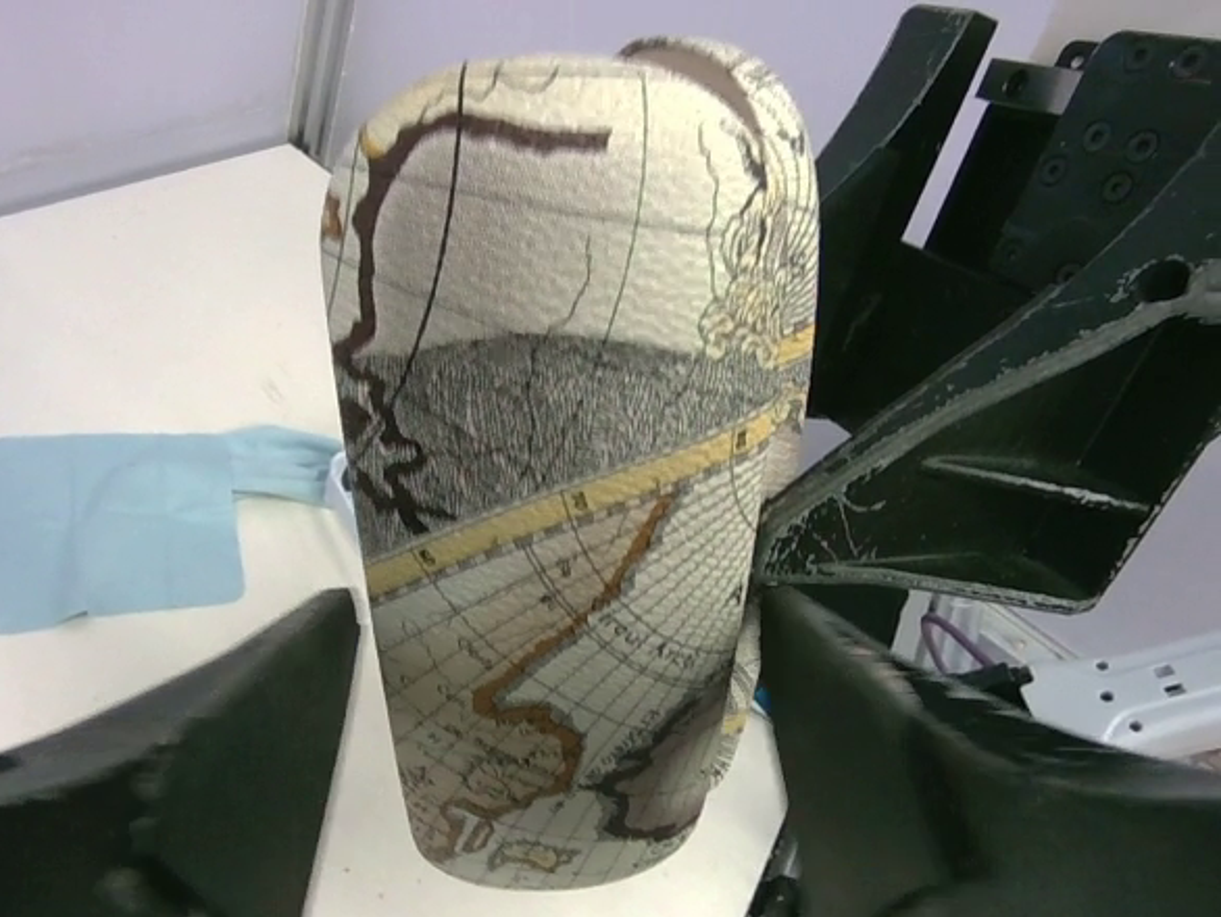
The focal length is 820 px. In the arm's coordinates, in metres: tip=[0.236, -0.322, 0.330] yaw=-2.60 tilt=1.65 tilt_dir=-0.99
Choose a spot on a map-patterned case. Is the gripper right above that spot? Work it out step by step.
Map-patterned case: pixel (569, 240)
Spot straight below the gripper: (554, 603)
Offset right in the image ≈ -0.023 m
Offset up in the image ≈ -0.004 m
Image right, in the arm's axes = (cos(yaw), sin(yaw)) = (cos(-2.60), sin(-2.60)) = (-0.857, -0.516)
Image up, in the arm's axes = (-sin(yaw), cos(yaw)) = (0.516, -0.857)
Move = offset right × image right + offset up × image up = -0.023 × (-0.857, -0.516) + (-0.004) × (0.516, -0.857) = (0.018, 0.015) m
Target = tip + move = (0.236, -0.322) + (0.018, 0.015) = (0.254, -0.307) m
Length of the move = √(0.018² + 0.015²) = 0.023 m
Lined up (within 0.02 m)? 0.023 ≥ 0.02, so no
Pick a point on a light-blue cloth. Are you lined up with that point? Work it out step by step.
Light-blue cloth: pixel (92, 522)
Spot straight below the gripper: (554, 603)
Offset right in the image ≈ -0.175 m
Offset up in the image ≈ 0.228 m
Image right, in the arm's axes = (cos(yaw), sin(yaw)) = (cos(-2.60), sin(-2.60)) = (-0.857, -0.516)
Image up, in the arm's axes = (-sin(yaw), cos(yaw)) = (0.516, -0.857)
Move = offset right × image right + offset up × image up = -0.175 × (-0.857, -0.516) + 0.228 × (0.516, -0.857) = (0.268, -0.105) m
Target = tip + move = (0.236, -0.322) + (0.268, -0.105) = (0.504, -0.427) m
Length of the move = √(0.268² + (-0.105)²) = 0.288 m
Lined up (within 0.02 m)? 0.288 ≥ 0.02, so no
